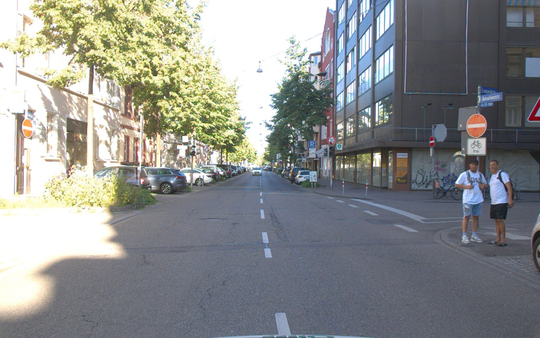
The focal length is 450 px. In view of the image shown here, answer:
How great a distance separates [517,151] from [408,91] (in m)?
8.16

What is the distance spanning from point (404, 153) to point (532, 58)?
1031 cm

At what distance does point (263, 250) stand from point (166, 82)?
70.7ft

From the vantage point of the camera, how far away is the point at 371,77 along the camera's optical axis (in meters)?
36.6

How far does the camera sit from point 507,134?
29555 mm

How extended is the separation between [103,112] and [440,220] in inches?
1011

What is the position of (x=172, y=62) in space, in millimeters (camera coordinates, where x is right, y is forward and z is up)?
(-6077, 27032, 5879)

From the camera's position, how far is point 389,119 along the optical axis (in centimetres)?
3111

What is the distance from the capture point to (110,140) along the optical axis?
33.5 meters

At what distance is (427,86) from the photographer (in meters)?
29.4

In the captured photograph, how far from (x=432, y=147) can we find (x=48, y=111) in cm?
2072

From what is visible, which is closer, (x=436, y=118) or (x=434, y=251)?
(x=434, y=251)

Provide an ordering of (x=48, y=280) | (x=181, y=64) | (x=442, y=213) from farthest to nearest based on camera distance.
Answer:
(x=181, y=64)
(x=442, y=213)
(x=48, y=280)

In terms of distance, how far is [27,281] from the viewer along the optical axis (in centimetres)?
605

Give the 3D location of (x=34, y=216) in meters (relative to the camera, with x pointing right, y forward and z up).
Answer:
(-7.26, 13.75, -1.44)

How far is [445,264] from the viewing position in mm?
7598

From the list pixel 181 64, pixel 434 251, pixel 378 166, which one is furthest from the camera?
pixel 378 166

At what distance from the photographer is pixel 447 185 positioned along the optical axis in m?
24.3

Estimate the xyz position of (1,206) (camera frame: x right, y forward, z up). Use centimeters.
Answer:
(-977, 1624, -138)

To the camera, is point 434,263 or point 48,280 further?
point 434,263

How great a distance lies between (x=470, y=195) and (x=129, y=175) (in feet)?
38.3

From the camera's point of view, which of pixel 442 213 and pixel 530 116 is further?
pixel 442 213

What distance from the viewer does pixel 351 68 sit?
44.7 metres
